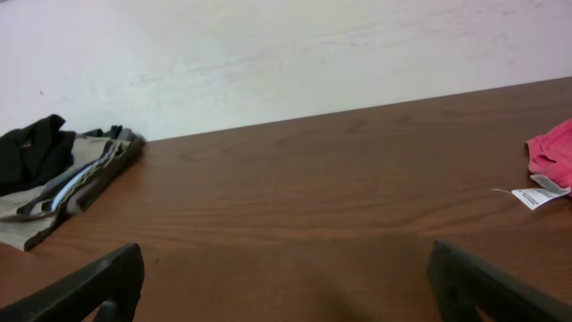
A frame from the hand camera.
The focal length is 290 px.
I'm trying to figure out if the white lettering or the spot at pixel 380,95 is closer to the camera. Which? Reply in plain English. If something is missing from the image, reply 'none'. none
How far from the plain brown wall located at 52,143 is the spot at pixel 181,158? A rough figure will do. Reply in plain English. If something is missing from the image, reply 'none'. none
